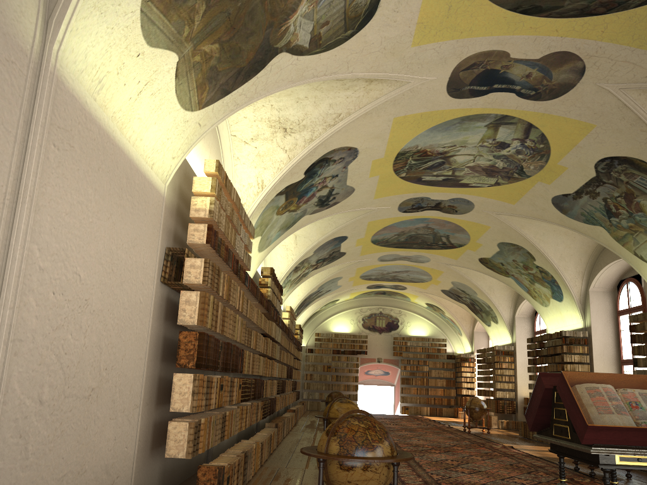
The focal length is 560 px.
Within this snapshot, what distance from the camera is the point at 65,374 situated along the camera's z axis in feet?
15.9

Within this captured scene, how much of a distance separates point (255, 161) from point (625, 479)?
10376mm

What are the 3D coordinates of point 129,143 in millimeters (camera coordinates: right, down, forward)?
(-2114, -1209, 6115)

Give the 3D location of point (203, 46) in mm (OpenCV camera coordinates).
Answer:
(-1393, -2400, 6482)

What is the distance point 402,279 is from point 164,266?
79.1ft

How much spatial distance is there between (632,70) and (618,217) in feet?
18.6

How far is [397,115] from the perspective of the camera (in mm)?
11652

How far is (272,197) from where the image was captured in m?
12.5

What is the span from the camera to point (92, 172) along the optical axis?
205 inches

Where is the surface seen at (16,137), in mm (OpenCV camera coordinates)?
(-2252, -848, 4104)

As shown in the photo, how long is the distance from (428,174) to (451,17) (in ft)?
23.0

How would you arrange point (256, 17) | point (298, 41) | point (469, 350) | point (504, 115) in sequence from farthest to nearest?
point (469, 350)
point (504, 115)
point (298, 41)
point (256, 17)

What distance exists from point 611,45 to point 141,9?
774 cm

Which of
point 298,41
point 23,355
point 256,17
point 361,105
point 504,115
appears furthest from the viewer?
point 504,115

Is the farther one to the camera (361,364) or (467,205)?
(361,364)

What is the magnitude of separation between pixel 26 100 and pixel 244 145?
728 cm

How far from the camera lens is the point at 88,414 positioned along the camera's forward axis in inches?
211

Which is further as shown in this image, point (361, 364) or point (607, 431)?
point (361, 364)

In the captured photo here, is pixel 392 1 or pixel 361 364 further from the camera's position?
pixel 361 364

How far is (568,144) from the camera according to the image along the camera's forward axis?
41.6 ft

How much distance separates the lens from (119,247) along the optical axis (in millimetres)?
5950

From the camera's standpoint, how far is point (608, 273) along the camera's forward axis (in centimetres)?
1873

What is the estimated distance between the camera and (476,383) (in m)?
33.9
